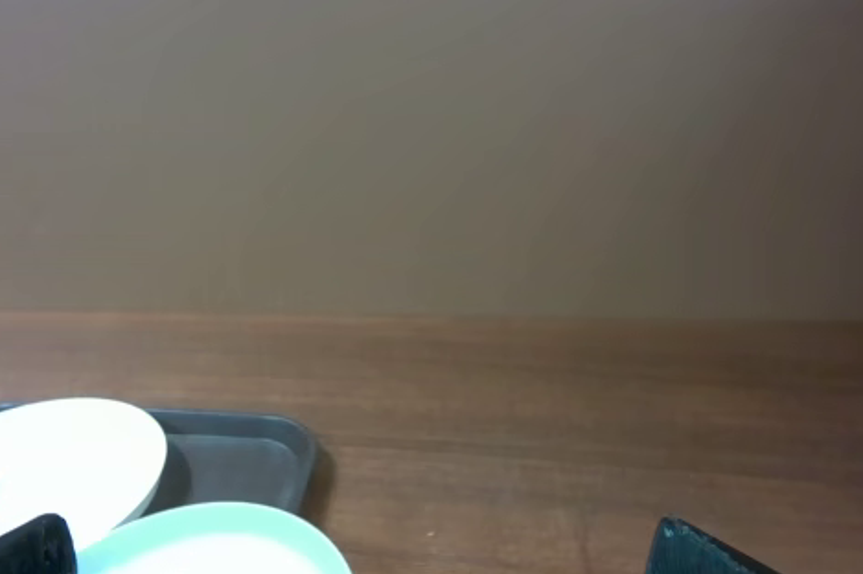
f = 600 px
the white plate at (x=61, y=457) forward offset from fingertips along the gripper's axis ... 26.7 centimeters
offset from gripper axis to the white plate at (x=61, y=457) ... left by 21.1 centimeters and down by 18.5 centimeters
